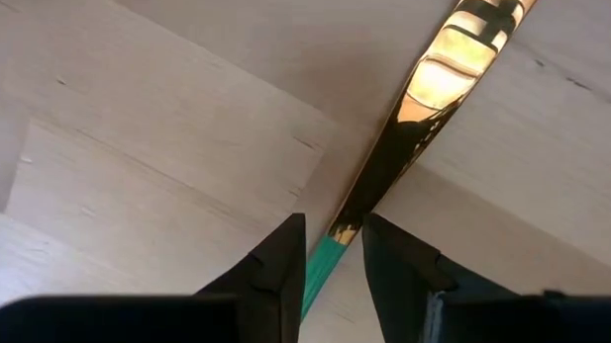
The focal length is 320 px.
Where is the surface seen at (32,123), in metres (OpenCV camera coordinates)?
(-0.104, -0.018, 0.122)

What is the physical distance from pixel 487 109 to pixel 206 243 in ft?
0.376

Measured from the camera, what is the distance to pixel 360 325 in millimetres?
134

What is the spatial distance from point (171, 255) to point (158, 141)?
4.8 centimetres

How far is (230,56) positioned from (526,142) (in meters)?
0.105

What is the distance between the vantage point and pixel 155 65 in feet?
0.367

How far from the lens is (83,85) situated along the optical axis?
116mm

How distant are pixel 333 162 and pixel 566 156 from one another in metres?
0.079

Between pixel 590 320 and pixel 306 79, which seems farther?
pixel 306 79

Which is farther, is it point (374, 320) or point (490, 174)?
point (374, 320)

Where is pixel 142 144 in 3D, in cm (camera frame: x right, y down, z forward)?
(-6.1, -1.0, 12.0)

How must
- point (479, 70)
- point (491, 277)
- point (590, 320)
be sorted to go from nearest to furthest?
point (590, 320)
point (479, 70)
point (491, 277)

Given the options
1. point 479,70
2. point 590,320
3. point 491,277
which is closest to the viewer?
point 590,320

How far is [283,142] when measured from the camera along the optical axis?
0.378 feet

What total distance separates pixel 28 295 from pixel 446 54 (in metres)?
0.199

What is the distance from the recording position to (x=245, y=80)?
0.110 m

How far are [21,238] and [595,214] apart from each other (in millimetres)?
226

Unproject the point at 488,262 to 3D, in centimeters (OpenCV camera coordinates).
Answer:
(7.0, 3.5, 12.1)

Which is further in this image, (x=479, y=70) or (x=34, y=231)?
(x=34, y=231)

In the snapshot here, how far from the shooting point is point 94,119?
11.9 centimetres

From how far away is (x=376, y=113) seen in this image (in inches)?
4.31

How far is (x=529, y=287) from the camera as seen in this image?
122mm

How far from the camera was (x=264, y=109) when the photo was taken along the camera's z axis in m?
0.113
